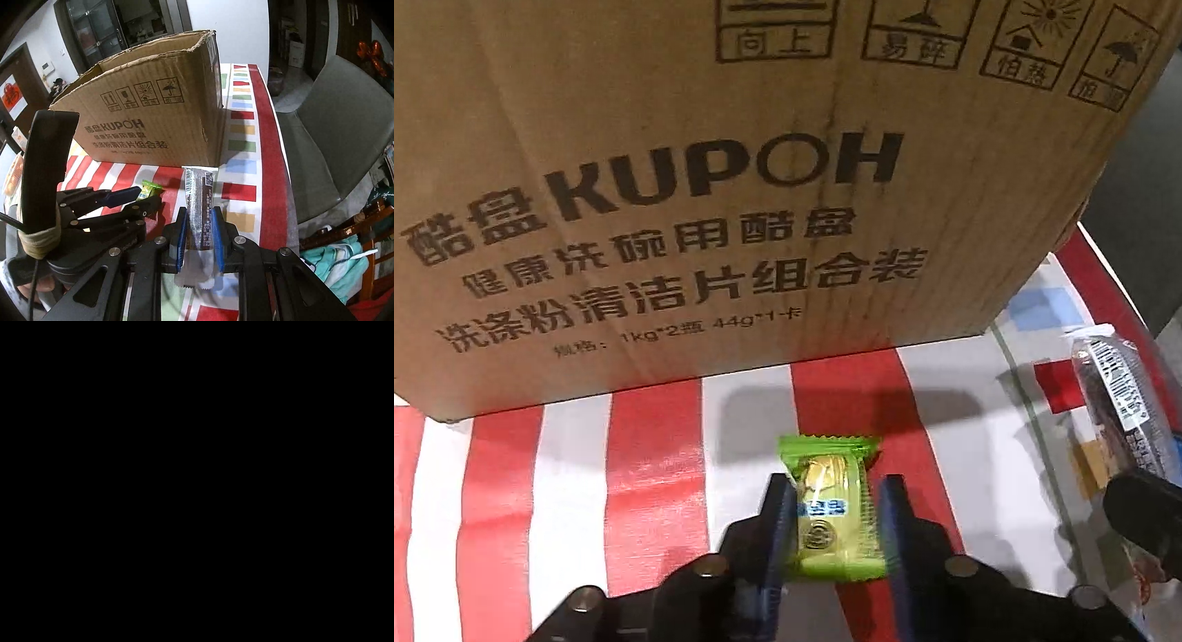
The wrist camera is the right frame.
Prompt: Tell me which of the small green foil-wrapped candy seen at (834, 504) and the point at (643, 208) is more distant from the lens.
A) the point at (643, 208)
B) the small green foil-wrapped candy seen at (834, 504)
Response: B)

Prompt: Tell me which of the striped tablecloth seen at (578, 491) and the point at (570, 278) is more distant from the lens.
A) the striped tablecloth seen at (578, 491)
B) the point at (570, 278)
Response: A)

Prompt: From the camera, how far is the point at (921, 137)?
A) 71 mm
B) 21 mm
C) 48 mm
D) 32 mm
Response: A)

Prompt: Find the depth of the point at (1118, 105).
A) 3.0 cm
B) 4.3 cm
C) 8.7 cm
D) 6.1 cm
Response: D)

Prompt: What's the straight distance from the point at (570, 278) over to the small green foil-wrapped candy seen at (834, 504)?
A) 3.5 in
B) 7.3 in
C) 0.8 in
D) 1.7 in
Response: A)

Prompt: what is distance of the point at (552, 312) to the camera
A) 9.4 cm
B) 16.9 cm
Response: A)

